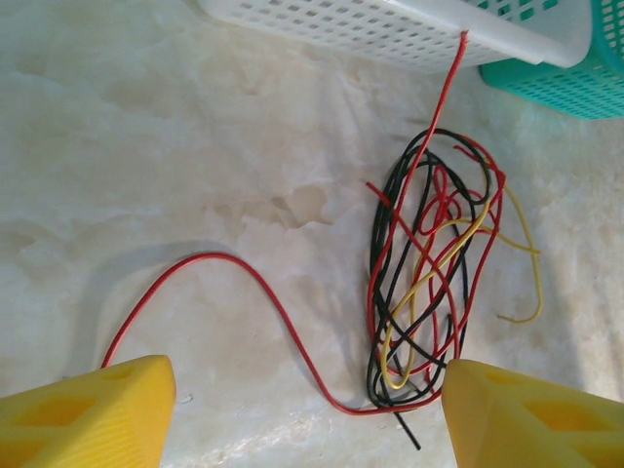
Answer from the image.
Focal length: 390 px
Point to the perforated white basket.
column 389, row 30
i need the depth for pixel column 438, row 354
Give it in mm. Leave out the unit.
274
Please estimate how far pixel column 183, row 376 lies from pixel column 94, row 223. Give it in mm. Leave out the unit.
89
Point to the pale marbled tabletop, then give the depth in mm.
column 146, row 146, 200 millimeters
